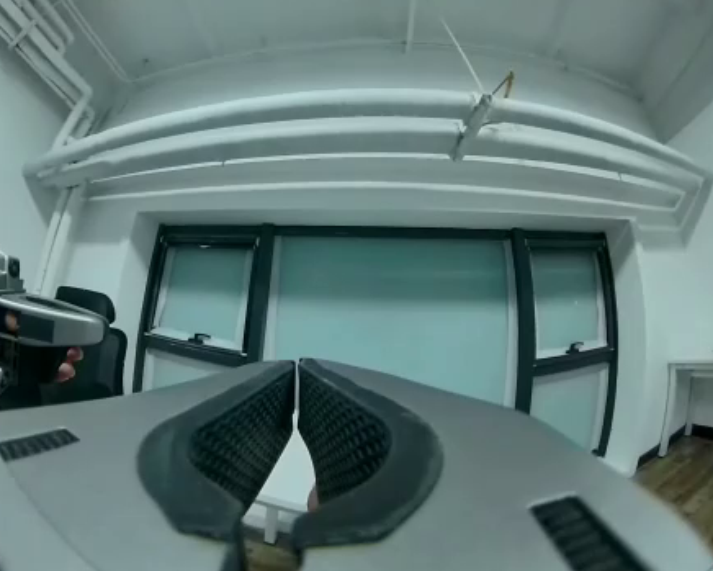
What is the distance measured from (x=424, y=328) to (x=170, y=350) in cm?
176.2

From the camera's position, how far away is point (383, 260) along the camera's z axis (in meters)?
1.669

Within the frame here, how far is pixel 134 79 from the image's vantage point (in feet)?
4.205

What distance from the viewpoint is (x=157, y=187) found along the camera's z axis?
1318 millimetres

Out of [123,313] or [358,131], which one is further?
[123,313]

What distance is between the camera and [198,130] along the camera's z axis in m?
0.842

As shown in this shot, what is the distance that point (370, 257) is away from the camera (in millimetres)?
1669

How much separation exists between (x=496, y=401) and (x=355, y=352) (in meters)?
1.006

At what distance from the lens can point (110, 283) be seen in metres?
1.209

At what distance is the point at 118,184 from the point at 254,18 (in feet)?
5.683

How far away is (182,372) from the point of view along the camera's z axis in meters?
1.506

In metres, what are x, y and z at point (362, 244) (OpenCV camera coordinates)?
(0.043, -0.274, 1.677)

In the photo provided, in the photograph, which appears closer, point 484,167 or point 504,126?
point 504,126

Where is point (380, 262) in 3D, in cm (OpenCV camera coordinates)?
(15.9, -15.0, 166.8)

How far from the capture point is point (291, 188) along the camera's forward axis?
1348 millimetres

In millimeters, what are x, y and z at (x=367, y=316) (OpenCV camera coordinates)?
(69, 199, 1620)

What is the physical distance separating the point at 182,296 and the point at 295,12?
2.386 m

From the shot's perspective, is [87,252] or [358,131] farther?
[87,252]

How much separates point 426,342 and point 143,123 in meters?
2.074

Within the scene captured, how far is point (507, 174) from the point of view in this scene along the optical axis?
4.487 ft

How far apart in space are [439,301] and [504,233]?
693mm
